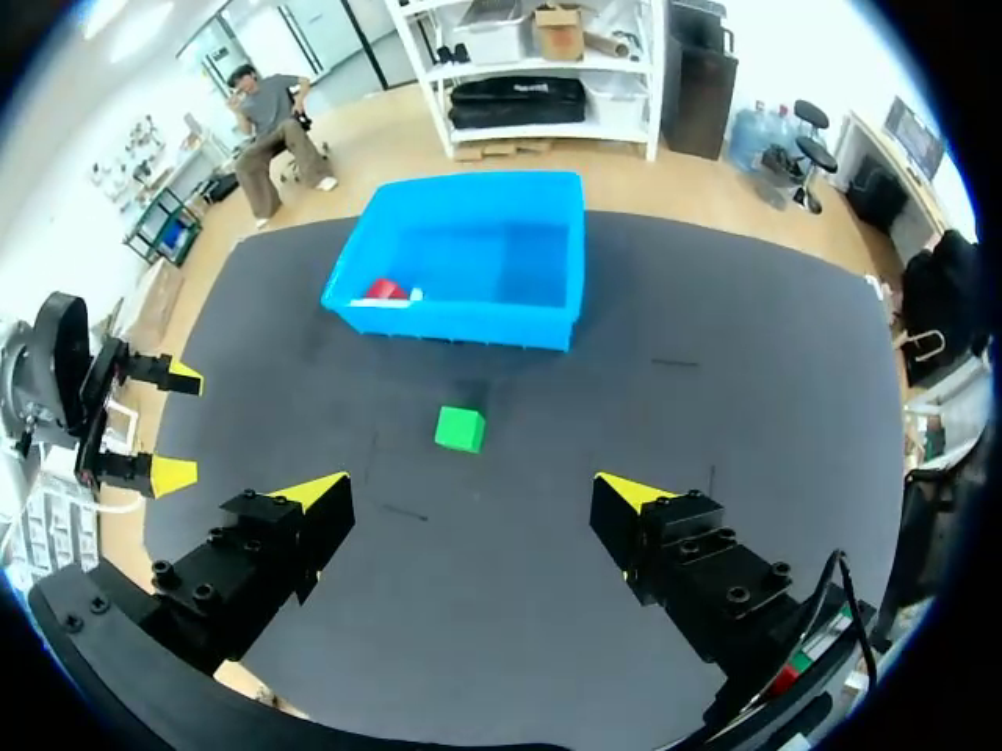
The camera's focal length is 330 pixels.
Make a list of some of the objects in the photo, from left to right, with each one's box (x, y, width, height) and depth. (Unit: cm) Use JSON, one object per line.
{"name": "blue plastic bin", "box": [321, 172, 263, 178], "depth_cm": 34.1}
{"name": "red object", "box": [365, 278, 44, 22], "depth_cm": 31.9}
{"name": "green cube", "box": [435, 407, 50, 47], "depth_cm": 25.1}
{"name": "black bag", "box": [449, 77, 137, 51], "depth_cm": 128.8}
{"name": "white shelf", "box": [451, 120, 197, 24], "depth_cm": 127.7}

